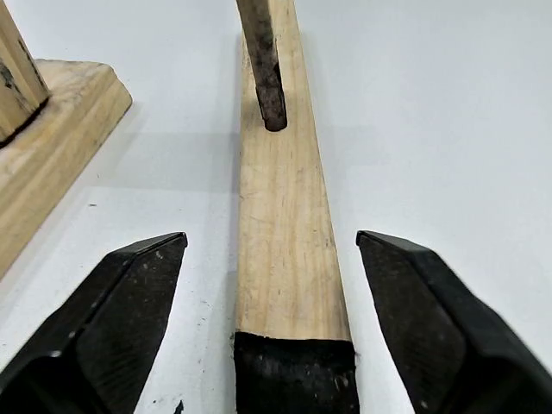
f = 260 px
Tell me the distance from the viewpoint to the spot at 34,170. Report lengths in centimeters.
Approx. 13.4 cm.
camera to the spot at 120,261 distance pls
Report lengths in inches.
Approx. 2.7 in.
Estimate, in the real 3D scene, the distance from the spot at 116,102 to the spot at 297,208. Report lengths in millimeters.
Approx. 156 mm.
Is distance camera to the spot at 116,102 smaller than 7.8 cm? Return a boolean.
False
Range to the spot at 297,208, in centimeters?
Approx. 10.4 cm.
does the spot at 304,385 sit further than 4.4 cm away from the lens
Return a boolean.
True
